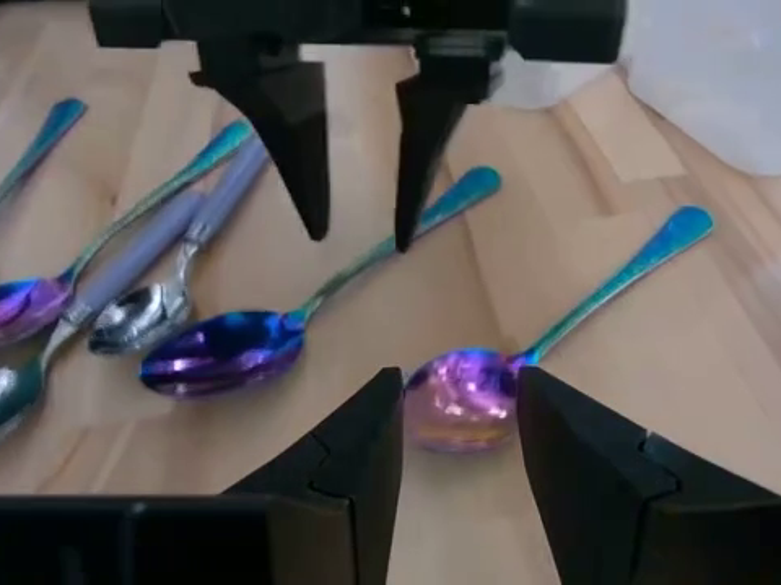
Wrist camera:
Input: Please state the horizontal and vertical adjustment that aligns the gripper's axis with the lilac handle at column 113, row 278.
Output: To center the lilac handle at column 113, row 278 on the tool axis, the gripper moves 6 inches to the left and 1 inch down.
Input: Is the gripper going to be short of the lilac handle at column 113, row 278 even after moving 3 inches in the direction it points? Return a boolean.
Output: true
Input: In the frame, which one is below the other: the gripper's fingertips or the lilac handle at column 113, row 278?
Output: In the frame, the gripper's fingertips are below the lilac handle at column 113, row 278.
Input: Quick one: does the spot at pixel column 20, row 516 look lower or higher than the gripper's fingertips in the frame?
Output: In the frame, the spot at pixel column 20, row 516 appears lower than the gripper's fingertips.
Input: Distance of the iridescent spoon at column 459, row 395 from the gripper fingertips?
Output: The distance separating the iridescent spoon at column 459, row 395 from the fingertips is 3 inches.
